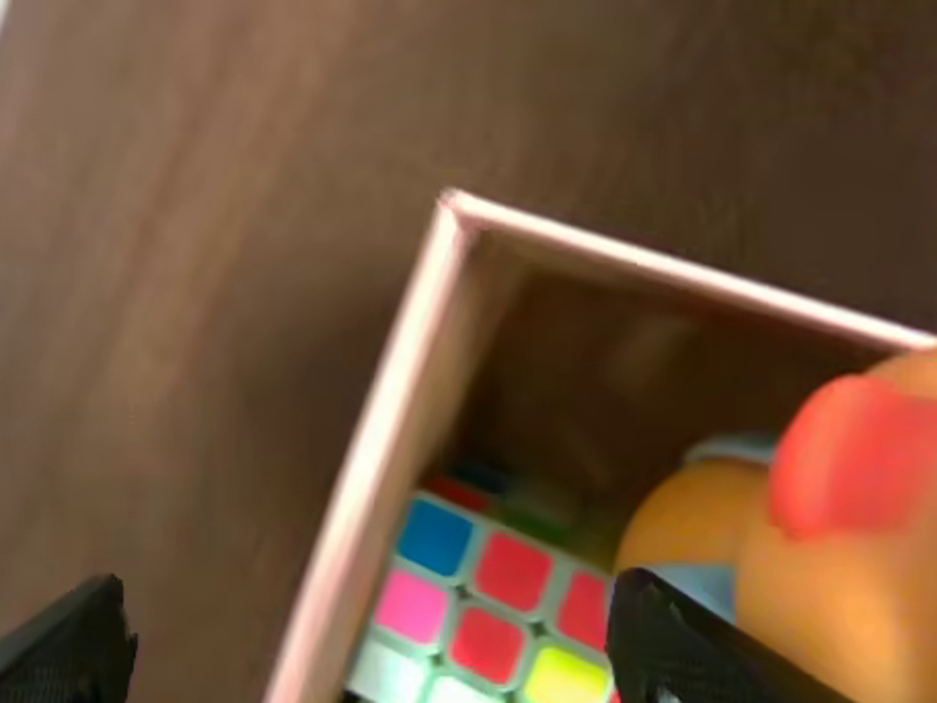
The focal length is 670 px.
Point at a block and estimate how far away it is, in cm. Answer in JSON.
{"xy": [436, 535], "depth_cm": 15.7}
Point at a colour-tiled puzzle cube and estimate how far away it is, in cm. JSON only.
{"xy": [481, 660], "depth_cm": 15.4}
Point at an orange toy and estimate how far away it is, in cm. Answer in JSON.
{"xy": [882, 566], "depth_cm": 6.8}
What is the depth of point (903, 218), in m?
0.168
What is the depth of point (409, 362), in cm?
11.5
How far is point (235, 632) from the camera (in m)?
0.250
